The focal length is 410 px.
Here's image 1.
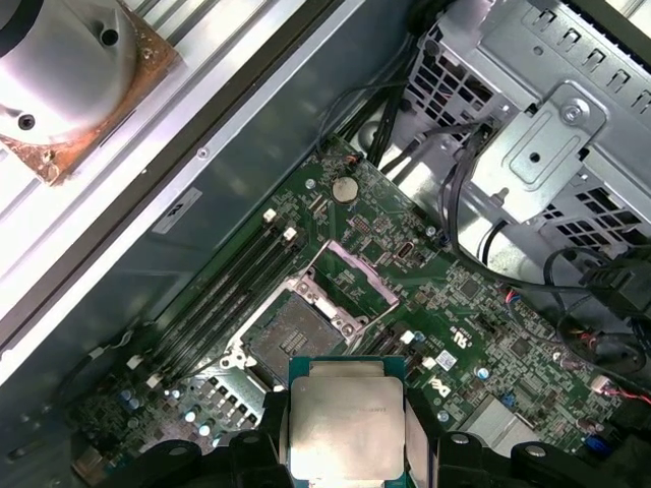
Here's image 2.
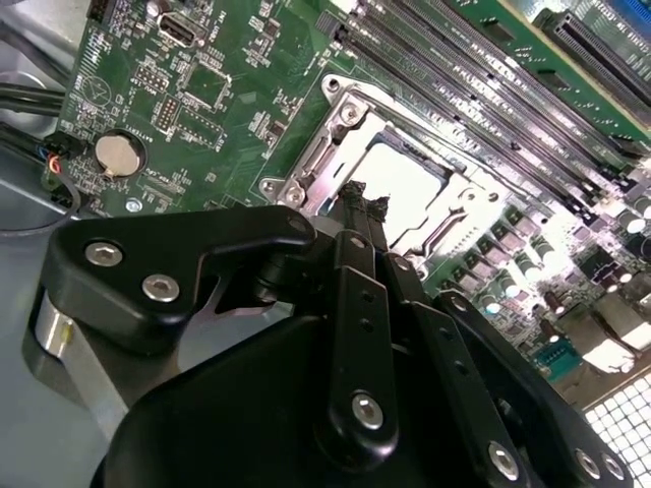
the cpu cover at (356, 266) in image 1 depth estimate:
0.312 meters.
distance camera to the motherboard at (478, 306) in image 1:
0.310 meters.
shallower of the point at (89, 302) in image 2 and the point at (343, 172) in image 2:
The point at (89, 302) in image 2.
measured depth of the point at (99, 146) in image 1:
0.340 meters.
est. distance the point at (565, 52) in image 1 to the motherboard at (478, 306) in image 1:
0.179 meters.
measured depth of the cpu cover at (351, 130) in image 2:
0.174 meters.
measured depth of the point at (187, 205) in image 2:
0.203 meters.
